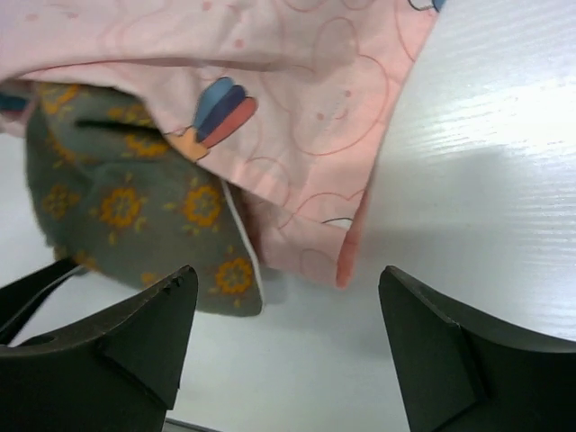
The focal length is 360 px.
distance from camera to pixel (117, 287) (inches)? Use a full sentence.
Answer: The camera is separated from pixel (117, 287) by 13.2 in.
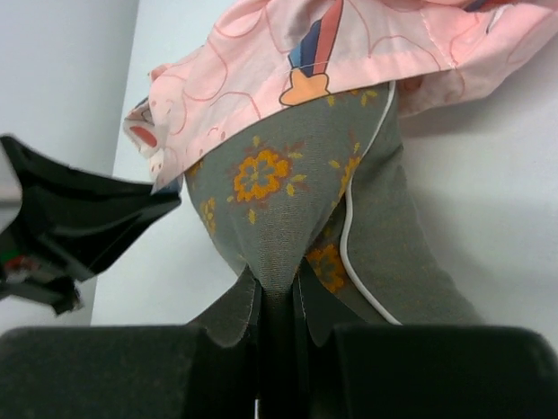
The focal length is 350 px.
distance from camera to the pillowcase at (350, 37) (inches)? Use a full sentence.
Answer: The camera is separated from the pillowcase at (350, 37) by 6.7 in.
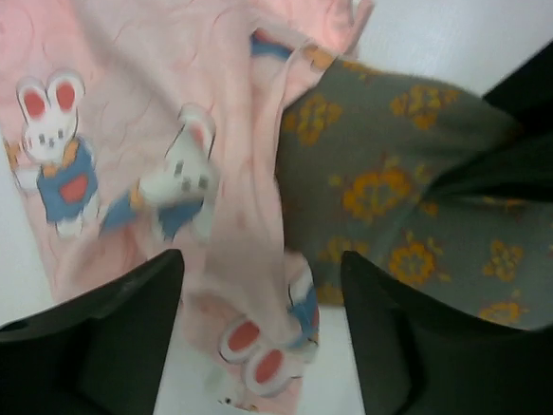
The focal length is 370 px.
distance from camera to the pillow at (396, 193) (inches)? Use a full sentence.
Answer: The camera is separated from the pillow at (396, 193) by 5.5 in.
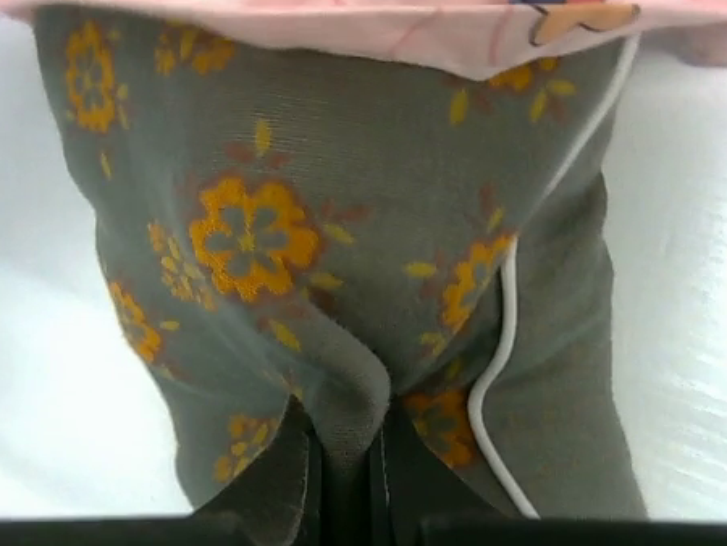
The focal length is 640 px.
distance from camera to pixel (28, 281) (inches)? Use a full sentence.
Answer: The camera is separated from pixel (28, 281) by 10.2 in.
